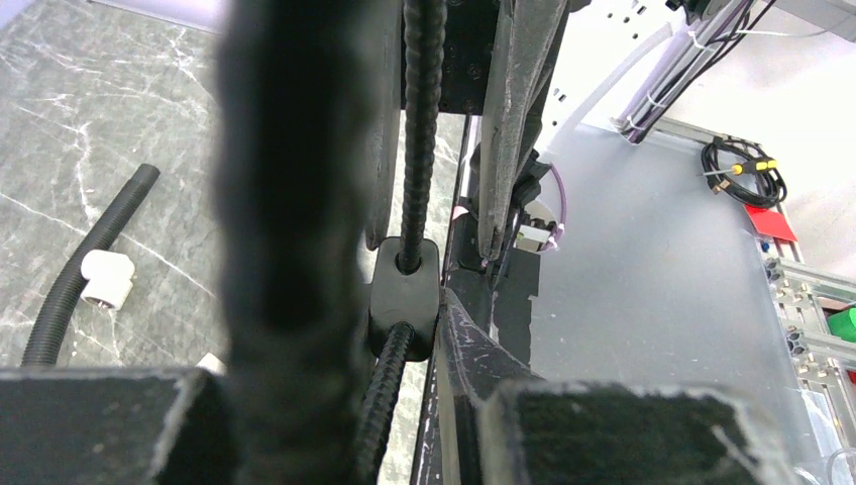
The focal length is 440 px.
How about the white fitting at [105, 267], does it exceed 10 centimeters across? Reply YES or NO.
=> NO
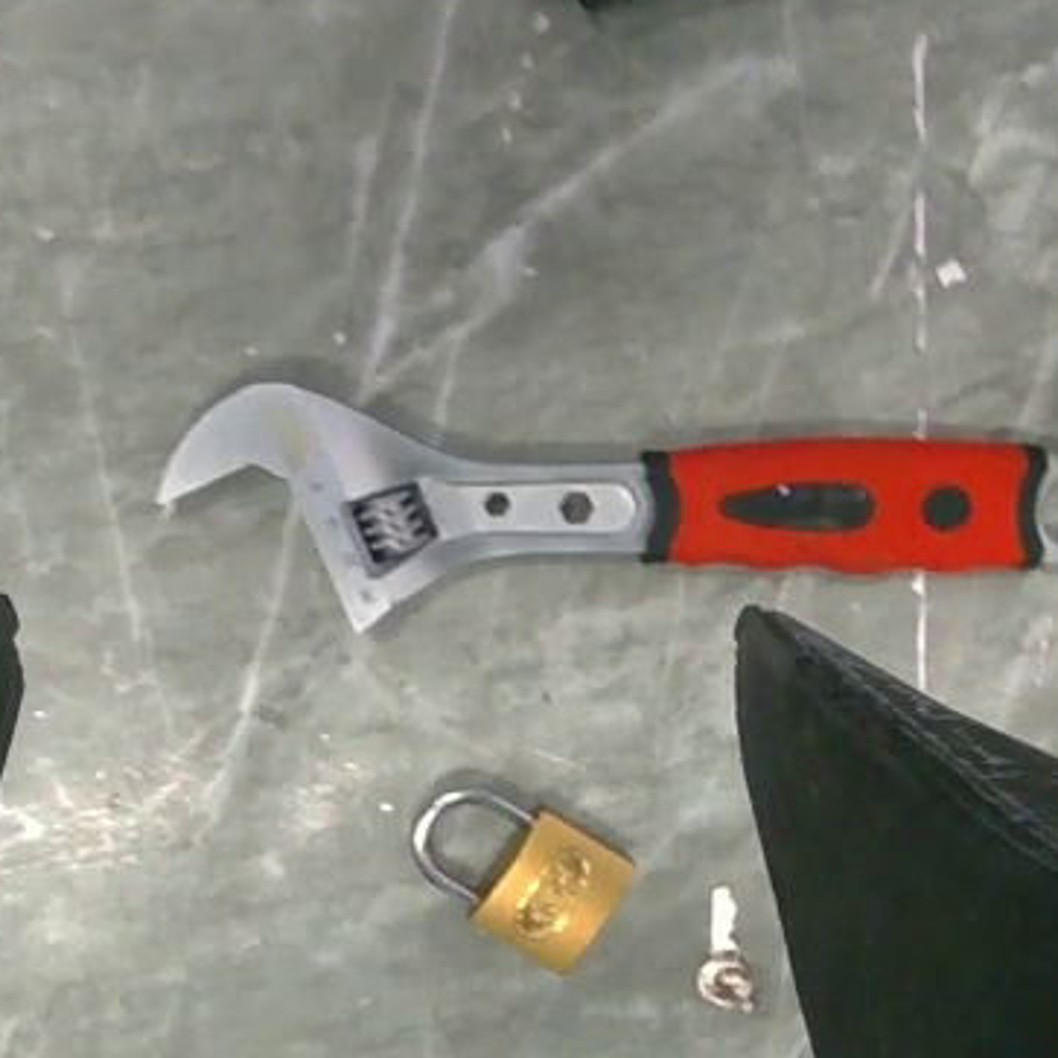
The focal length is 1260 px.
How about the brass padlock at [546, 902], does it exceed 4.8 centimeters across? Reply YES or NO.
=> NO
